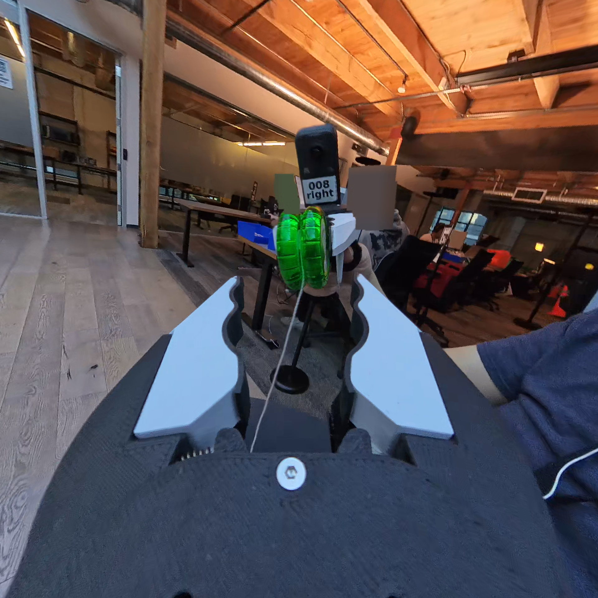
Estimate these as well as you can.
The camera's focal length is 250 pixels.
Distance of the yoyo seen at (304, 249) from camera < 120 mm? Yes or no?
no
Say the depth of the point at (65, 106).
439.5 cm
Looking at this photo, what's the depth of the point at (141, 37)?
348.1 cm
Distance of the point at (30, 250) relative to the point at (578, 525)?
372.4 cm
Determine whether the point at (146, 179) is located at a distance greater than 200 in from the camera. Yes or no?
no
